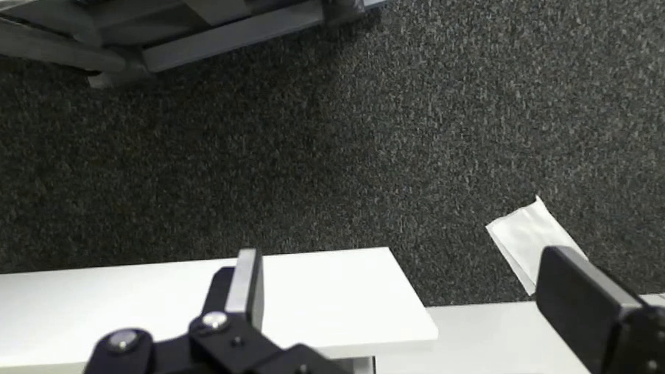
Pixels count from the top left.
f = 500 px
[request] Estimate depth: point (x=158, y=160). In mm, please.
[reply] 1077 mm or so.
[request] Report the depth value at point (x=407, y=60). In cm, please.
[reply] It's about 107.4 cm away.
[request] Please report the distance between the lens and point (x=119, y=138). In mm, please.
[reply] Somewhere near 1065 mm.
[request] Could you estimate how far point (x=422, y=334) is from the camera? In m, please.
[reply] Roughly 0.268 m from the viewpoint.
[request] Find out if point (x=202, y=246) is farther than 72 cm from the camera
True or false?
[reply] True.
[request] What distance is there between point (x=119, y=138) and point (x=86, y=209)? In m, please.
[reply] Close to 0.179 m.
